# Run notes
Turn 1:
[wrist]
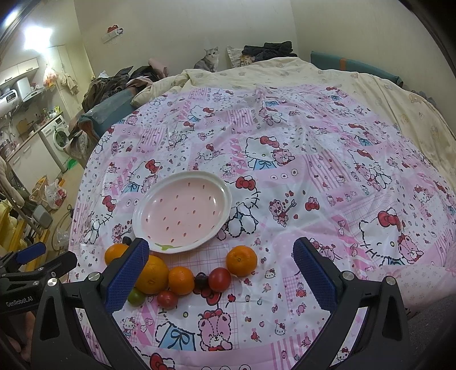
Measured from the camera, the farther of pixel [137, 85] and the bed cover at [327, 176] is pixel [137, 85].
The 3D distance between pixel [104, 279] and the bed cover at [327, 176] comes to 37.5 cm.
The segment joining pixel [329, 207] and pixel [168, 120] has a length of 61.4 cm.
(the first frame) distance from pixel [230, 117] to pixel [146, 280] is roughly 52.7 cm
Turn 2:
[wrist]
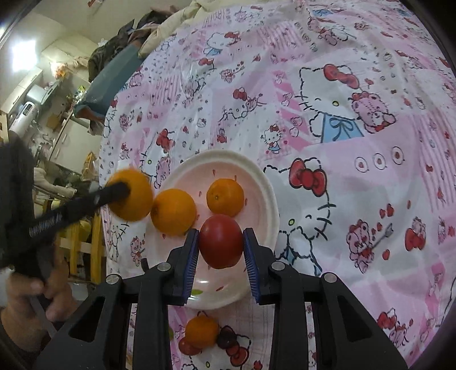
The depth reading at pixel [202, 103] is 28.2 cm.
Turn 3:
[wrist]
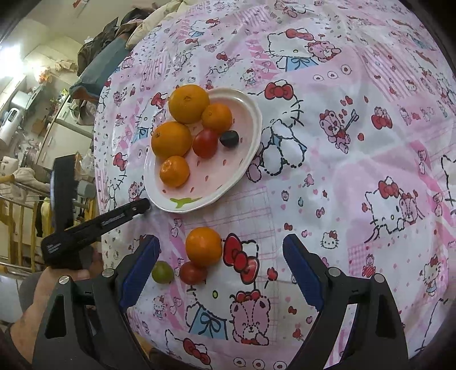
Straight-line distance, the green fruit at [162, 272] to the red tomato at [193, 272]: 5.5 cm.
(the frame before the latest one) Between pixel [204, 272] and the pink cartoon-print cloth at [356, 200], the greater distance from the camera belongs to pixel [204, 272].
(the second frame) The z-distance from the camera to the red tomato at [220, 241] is 10.7 cm.
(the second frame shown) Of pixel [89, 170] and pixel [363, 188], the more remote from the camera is pixel [89, 170].
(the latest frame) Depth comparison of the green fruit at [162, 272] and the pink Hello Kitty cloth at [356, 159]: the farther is the green fruit.
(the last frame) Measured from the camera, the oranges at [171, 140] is 23.1 cm away.
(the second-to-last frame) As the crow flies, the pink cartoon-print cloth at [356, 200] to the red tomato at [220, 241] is 12.6 cm.
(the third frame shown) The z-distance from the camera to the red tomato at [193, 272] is 17.9 cm.
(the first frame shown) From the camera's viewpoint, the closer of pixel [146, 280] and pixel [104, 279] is pixel [104, 279].
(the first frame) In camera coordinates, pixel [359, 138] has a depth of 36.6 cm.
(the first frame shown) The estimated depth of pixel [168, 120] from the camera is 62.6 cm.
